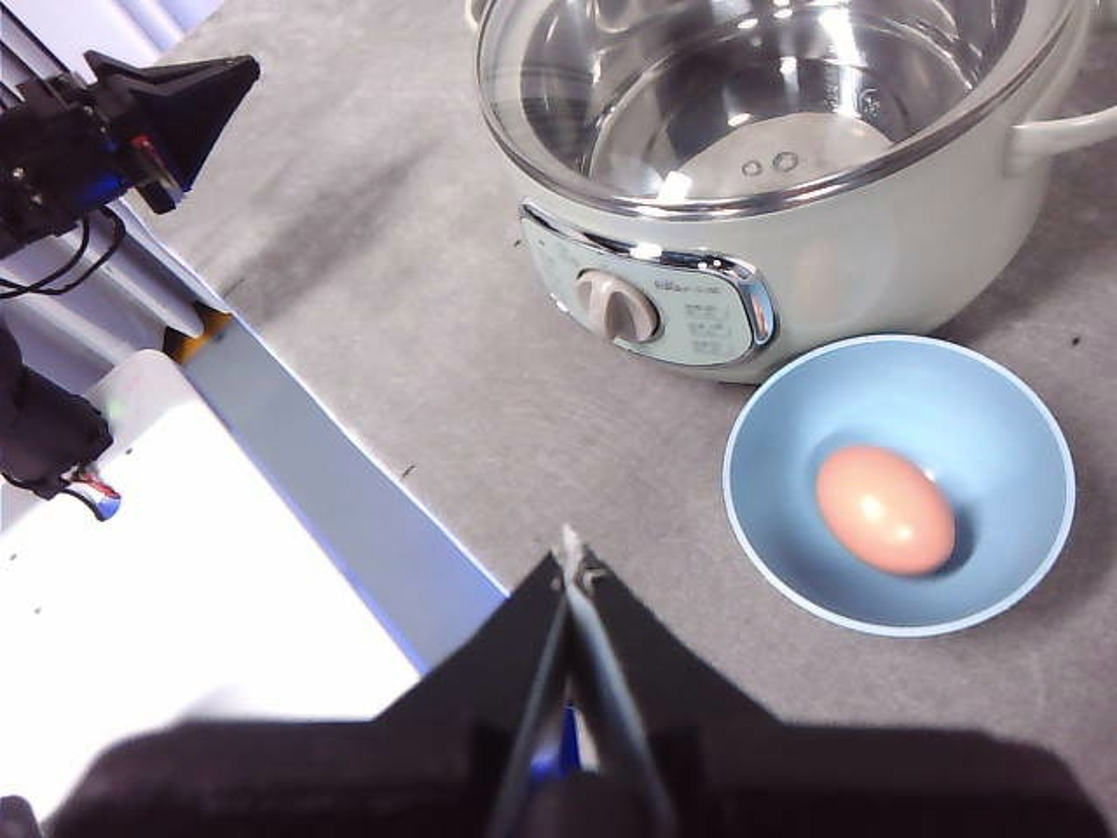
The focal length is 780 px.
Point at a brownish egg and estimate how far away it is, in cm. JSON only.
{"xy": [885, 507], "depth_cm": 30.4}
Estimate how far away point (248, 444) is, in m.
0.500
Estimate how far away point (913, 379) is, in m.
0.327
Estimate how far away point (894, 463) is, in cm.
31.2
